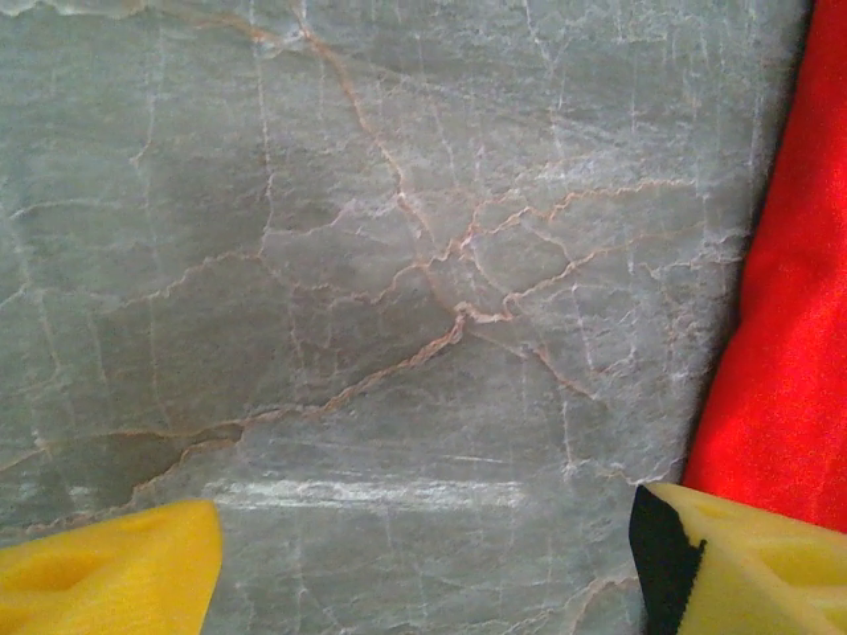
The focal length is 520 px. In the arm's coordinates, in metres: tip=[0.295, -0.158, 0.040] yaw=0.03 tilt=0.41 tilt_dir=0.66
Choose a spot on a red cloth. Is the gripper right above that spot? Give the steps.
Red cloth: at (769, 450)
Going straight down, the gripper lands at: (383, 444)
Gap right in the picture: about 0.108 m
Gap up in the picture: about -0.015 m
Picture right, in the arm's axes = (cos(yaw), sin(yaw)) = (cos(0.03), sin(0.03)) = (1.000, 0.030)
Picture up, in the arm's axes = (-sin(yaw), cos(yaw)) = (-0.030, 1.000)
Move = gap right * picture right + gap up * picture up = 0.108 * (1.000, 0.030) + (-0.015) * (-0.030, 1.000) = (0.108, -0.012) m
Goal = tip + move = (0.295, -0.158) + (0.108, -0.012) = (0.403, -0.170) m
Distance to move = sqrt(0.108^2 + (-0.012)^2) = 0.109 m
Lined up (within 0.02 m)? 0.109 >= 0.02, so no
